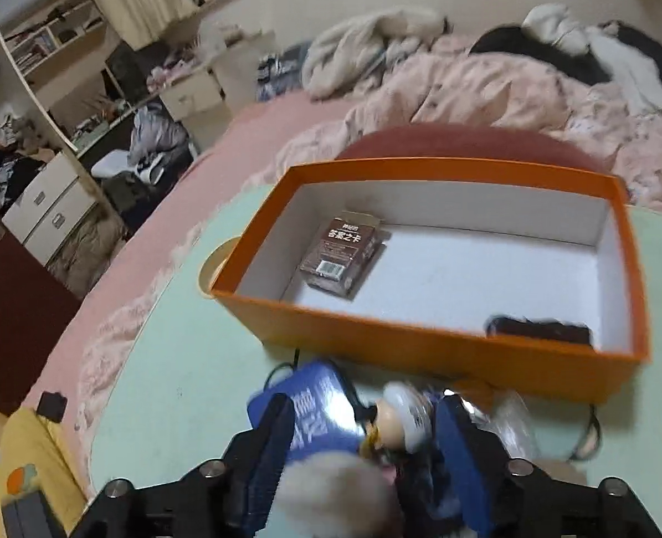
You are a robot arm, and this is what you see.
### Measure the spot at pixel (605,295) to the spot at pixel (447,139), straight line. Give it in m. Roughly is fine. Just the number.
0.22

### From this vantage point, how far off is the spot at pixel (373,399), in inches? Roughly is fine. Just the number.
7

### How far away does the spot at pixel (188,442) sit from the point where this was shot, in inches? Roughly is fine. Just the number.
8

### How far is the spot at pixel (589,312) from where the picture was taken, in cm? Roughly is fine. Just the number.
16

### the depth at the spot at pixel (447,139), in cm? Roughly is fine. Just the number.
31

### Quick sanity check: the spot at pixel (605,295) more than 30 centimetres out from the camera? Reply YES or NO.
NO

